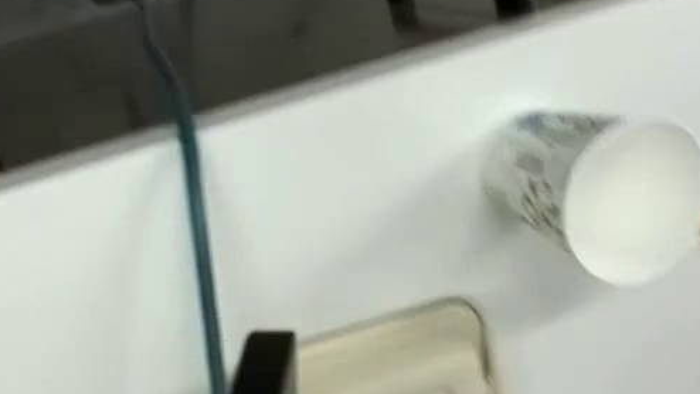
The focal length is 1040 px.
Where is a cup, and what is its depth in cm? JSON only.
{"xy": [593, 175], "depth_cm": 50.4}
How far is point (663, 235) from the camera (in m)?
0.531
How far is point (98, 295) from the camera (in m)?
0.533
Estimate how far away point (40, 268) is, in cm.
51.7
